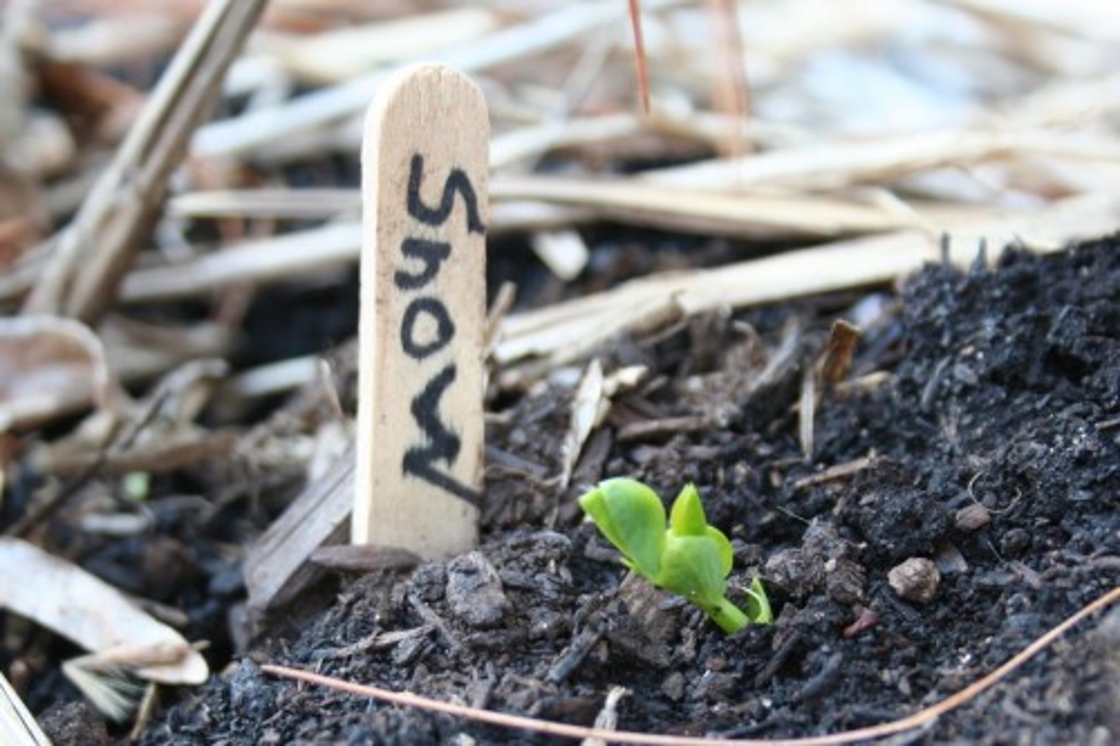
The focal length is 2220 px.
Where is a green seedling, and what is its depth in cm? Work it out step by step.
Pixel: (675, 547)
Opposite edges: (596, 487), (767, 623)
Span in pixels = √((767 − 596)² + (623 − 487)²) = 218 px
Real span ≈ 1.7 cm
Distance from the camera = focal length × real span / span in pixels = 2220 × 1.7 / 218 = 17.3 cm
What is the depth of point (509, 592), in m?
0.181
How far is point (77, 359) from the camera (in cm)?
24.4
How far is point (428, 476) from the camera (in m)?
0.193
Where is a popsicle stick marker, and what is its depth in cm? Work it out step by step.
Pixel: (420, 312)
Opposite edges: (420, 554), (428, 66)
Span in pixels = √((428 − 420)² + (554 − 66)²) = 488 px
Real span ≈ 4.2 cm
Distance from the camera = focal length × real span / span in pixels = 2220 × 4.2 / 488 = 19.1 cm
